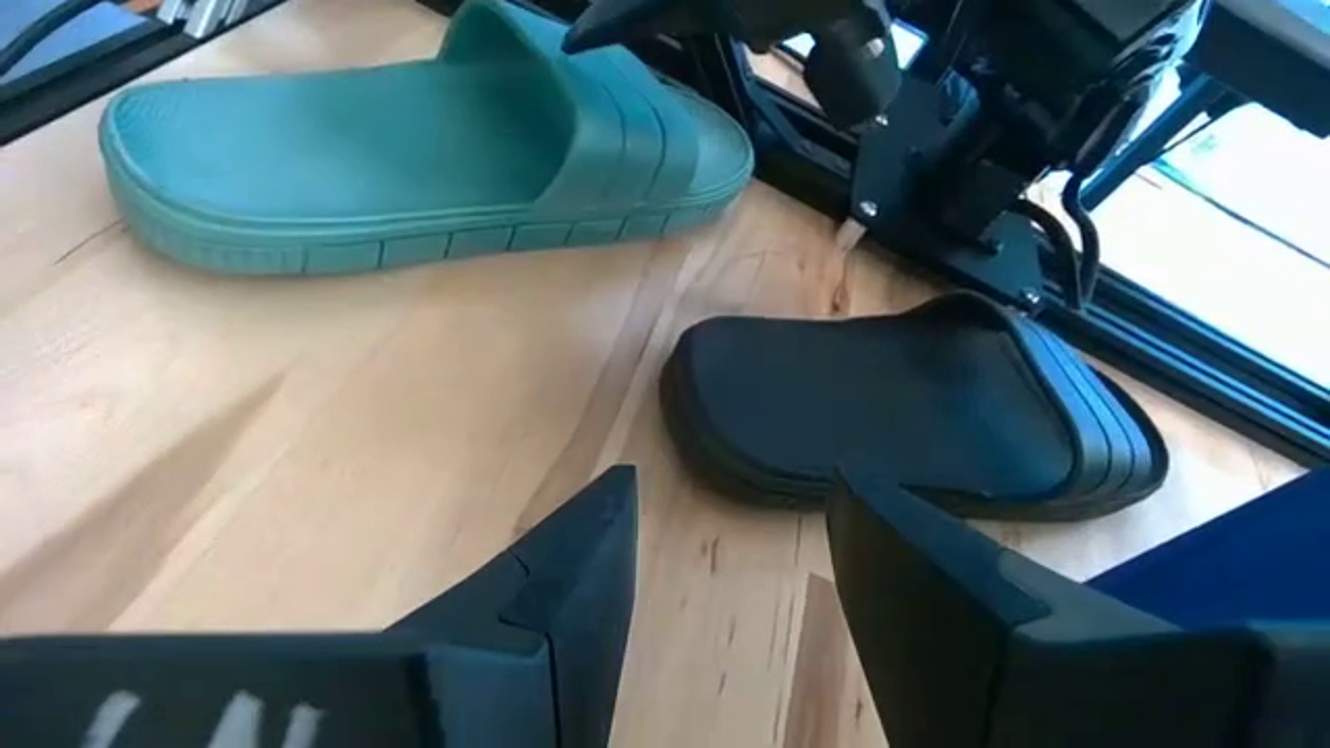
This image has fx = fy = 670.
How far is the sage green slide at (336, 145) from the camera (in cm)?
30.7
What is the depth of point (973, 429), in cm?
30.0
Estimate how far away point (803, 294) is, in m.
0.37
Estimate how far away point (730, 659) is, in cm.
23.2
